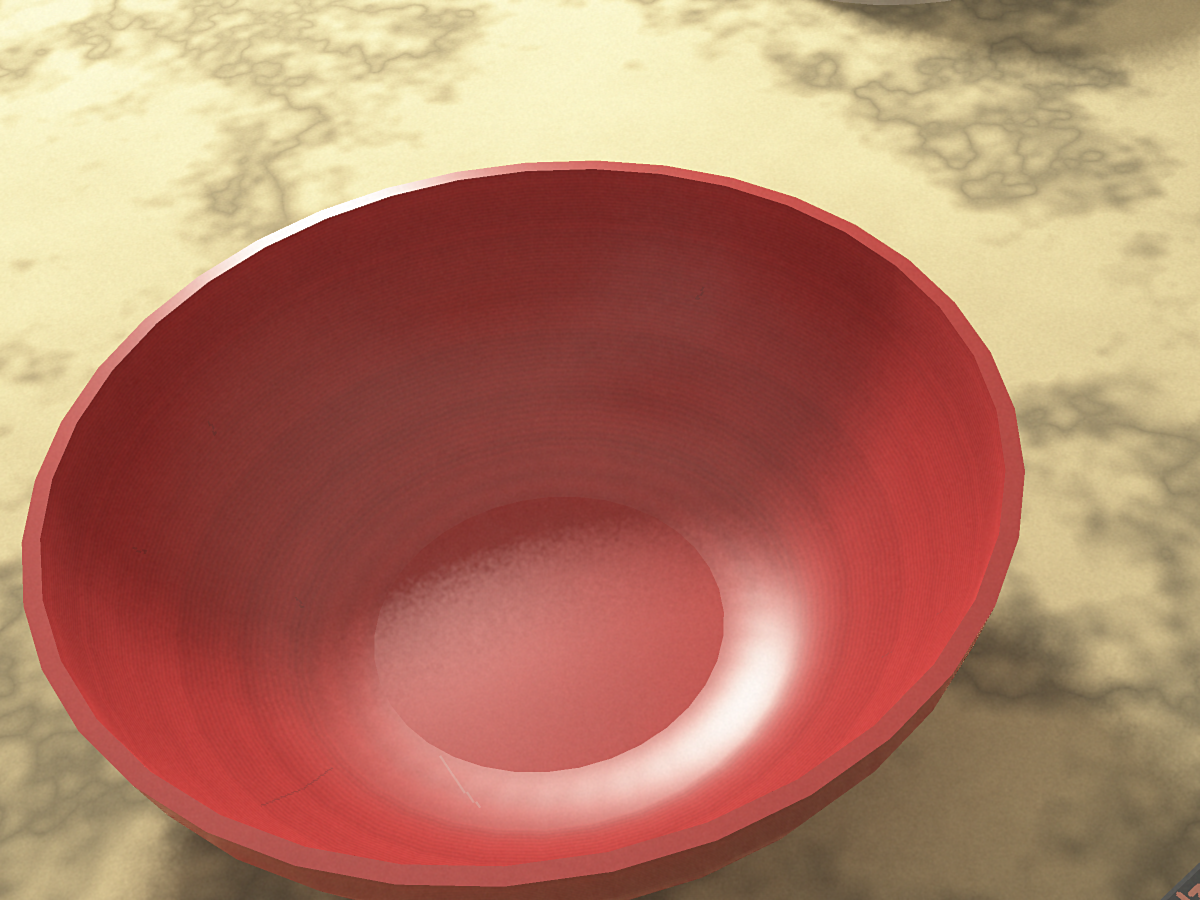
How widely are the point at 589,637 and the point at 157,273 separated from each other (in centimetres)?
16.6

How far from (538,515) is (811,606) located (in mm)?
60

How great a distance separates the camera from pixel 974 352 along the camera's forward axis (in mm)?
273

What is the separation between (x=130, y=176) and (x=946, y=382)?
0.244 meters

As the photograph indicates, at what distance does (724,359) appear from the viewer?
1.062 ft

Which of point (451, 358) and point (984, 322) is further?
point (984, 322)

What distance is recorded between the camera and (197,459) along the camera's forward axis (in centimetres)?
30.5

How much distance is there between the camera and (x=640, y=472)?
12.77 inches

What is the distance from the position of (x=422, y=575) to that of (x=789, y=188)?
0.149m

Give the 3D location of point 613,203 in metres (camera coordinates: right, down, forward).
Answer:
(0.003, -0.050, 0.325)

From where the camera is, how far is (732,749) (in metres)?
0.274

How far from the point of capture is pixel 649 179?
32.0cm

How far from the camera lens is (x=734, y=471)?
0.318 m

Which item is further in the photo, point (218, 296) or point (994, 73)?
point (994, 73)

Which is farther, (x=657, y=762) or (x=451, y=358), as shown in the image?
(x=451, y=358)

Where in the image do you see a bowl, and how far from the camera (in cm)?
(524, 532), 31.7 cm

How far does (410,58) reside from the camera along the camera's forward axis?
458mm

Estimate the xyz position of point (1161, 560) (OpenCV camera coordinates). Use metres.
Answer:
(0.106, 0.021, 0.303)
